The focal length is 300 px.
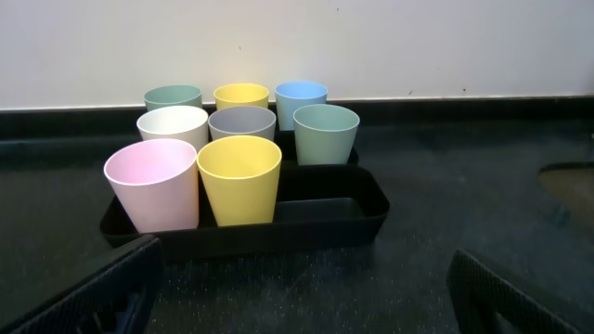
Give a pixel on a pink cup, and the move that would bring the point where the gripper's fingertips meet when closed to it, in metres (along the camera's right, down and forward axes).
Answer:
(152, 186), offset (-0.110, -0.021, 0.142)

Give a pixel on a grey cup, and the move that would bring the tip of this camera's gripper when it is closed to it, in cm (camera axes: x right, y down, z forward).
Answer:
[242,124], offset (-6.1, -9.1, 28.7)

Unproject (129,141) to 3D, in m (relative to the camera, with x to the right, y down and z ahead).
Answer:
(-0.260, -0.043, 0.484)

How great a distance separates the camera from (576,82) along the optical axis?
56.7cm

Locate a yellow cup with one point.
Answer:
(239, 178)

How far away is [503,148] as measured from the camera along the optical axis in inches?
19.89

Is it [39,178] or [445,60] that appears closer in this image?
[39,178]

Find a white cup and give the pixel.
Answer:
(172,125)

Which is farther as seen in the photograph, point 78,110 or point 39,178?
point 78,110

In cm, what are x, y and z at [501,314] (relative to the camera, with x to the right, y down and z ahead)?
(4.6, 3.2, 6.4)

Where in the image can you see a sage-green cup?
(326, 125)

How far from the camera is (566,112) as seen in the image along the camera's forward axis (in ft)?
1.921

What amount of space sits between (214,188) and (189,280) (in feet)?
0.281

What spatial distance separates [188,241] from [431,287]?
21.9 cm

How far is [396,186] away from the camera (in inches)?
15.75

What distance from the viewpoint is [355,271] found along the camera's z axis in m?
0.278

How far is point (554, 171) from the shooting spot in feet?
1.453

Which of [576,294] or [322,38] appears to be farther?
[322,38]

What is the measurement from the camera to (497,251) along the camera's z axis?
0.301 metres

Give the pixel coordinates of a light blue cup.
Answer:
(301, 93)

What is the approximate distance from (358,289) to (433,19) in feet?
1.421

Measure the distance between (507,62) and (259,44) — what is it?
0.436 metres

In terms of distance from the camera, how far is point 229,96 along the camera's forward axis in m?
0.461
